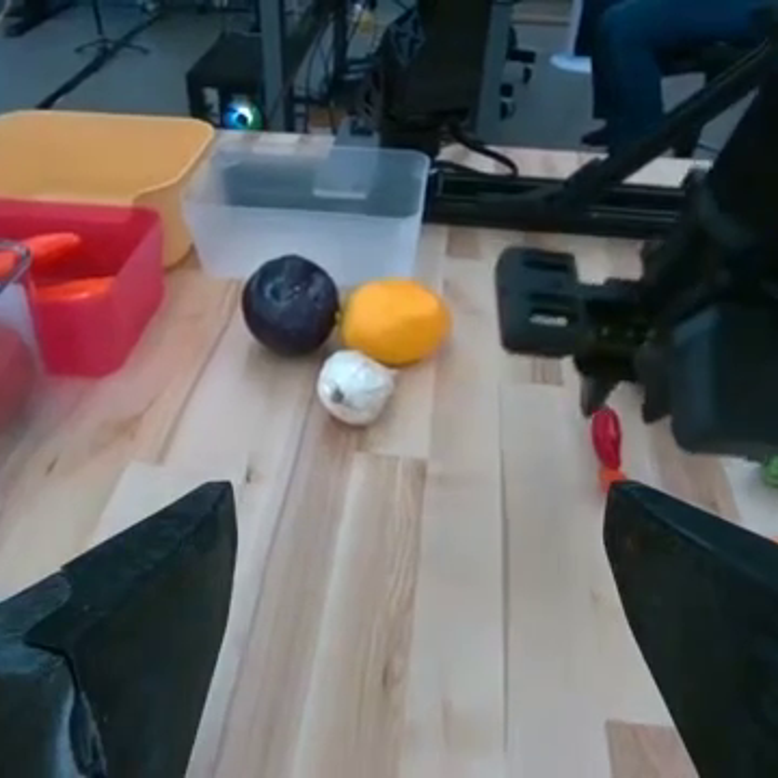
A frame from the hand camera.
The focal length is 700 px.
Q1. How far sideways must you move the gripper to be aligned with the garlic at (x=357, y=379), in m?
A1. Should be 0.011 meters to the left.

Q2. Camera-to-garlic at (x=357, y=379) range, in m?
A2. Depth: 0.424 meters.

Q3. how far is the hand from the yellow fruit at (x=396, y=316) at the finger tips
Use m.
A3. I'd put it at 0.359 meters.

